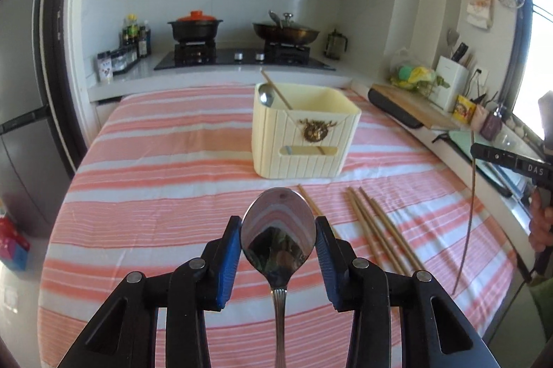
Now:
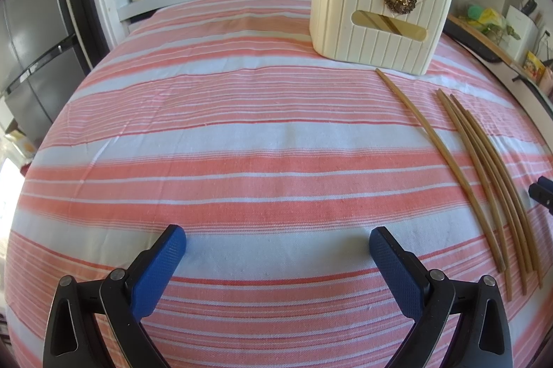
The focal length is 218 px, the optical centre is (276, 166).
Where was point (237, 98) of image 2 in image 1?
[207, 223]
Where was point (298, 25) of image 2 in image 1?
[242, 139]
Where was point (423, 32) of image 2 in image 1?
[335, 149]
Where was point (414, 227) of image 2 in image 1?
[315, 292]
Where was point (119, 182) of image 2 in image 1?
hidden
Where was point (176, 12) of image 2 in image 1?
[141, 107]
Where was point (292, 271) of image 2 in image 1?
[251, 319]
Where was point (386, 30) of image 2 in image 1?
[305, 154]
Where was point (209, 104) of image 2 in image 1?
[189, 227]
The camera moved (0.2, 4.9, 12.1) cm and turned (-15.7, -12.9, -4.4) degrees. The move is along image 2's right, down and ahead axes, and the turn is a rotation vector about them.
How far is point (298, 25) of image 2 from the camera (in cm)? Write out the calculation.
In image 1: (242, 139)
Lens distortion: too large to triangulate
Depth ≈ 29.1 cm
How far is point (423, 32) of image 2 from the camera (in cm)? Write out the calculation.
In image 1: (335, 149)
Lens distortion: too large to triangulate
Depth ≈ 17.0 cm
